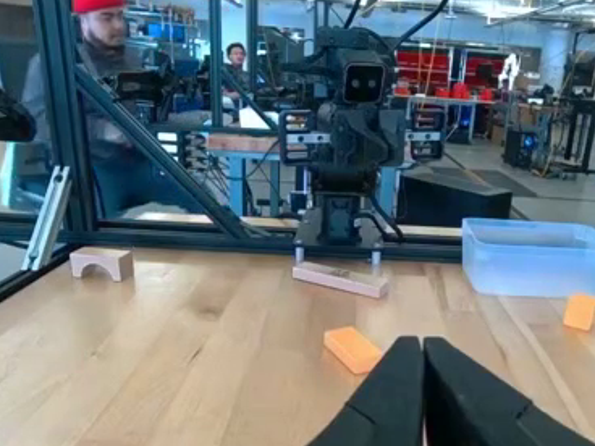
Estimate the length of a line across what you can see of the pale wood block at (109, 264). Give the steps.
Real size ≈ 7.7 cm
Edge pixels: (69, 261), (132, 267)
Size in pixels = √((132 − 69)² + (267 − 261)²) = 63 px
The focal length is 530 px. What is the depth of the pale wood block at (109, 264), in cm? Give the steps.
Depth = focal length × real size / size in pixels = 530 × 7.7 / 63 = 64.8 cm
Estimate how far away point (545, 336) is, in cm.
56.1
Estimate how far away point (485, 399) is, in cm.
7.7
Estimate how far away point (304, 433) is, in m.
0.385
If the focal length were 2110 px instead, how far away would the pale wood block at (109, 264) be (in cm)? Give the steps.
Depth = focal length × real size / size in pixels = 2110 × 7.7 / 63 = 257.9 cm
